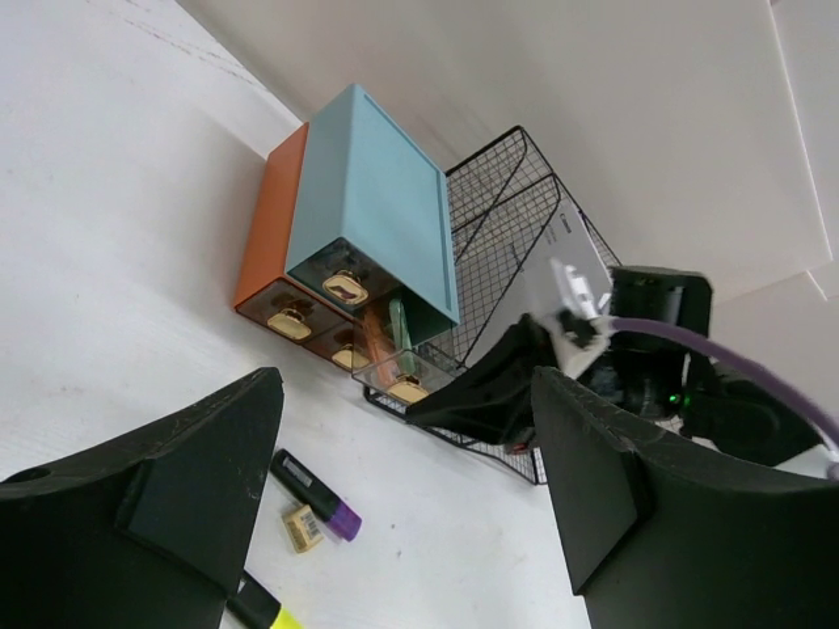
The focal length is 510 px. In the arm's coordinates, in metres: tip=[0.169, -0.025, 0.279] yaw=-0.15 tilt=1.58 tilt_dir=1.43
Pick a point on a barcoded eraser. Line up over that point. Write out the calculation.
Barcoded eraser: at (302, 524)
Spot straight below the gripper: (24, 556)
Offset right in the picture: about 0.180 m
Offset up in the picture: about 0.061 m
Picture right, in the arm's axes = (cos(yaw), sin(yaw)) = (cos(-0.15), sin(-0.15)) = (0.989, -0.149)
Picture up, in the arm's axes = (-sin(yaw), cos(yaw)) = (0.149, 0.989)
Move = offset right * picture right + offset up * picture up = 0.180 * (0.989, -0.149) + 0.061 * (0.149, 0.989) = (0.187, 0.034) m
New position = tip + move = (0.169, -0.025) + (0.187, 0.034) = (0.356, 0.009) m
Length of the move = sqrt(0.187^2 + 0.034^2) = 0.190 m
Lined up before the move (within 0.02 m)? 0.190 >= 0.02, so no
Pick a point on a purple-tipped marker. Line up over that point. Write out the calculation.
Purple-tipped marker: at (295, 477)
Spot straight below the gripper: (24, 556)
Offset right in the picture: about 0.165 m
Offset up in the picture: about 0.097 m
Picture right, in the arm's axes = (cos(yaw), sin(yaw)) = (cos(-0.15), sin(-0.15)) = (0.989, -0.149)
Picture up, in the arm's axes = (-sin(yaw), cos(yaw)) = (0.149, 0.989)
Move = offset right * picture right + offset up * picture up = 0.165 * (0.989, -0.149) + 0.097 * (0.149, 0.989) = (0.178, 0.071) m
New position = tip + move = (0.169, -0.025) + (0.178, 0.071) = (0.347, 0.046) m
Length of the move = sqrt(0.178^2 + 0.071^2) = 0.192 m
Lined up before the move (within 0.02 m)? 0.192 >= 0.02, so no
